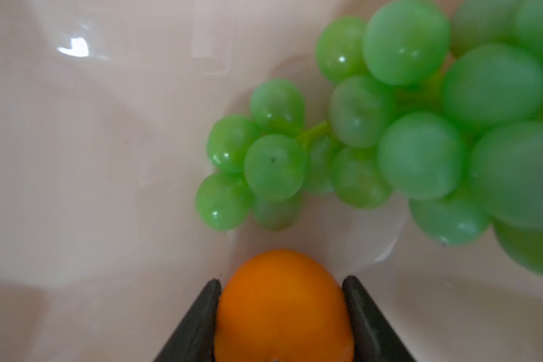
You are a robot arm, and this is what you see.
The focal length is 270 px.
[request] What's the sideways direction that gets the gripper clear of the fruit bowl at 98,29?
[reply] right
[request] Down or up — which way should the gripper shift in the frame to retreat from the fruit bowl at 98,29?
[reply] down
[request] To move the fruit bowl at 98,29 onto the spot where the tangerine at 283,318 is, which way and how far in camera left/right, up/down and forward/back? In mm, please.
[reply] 54 right; 74 down; 6 back
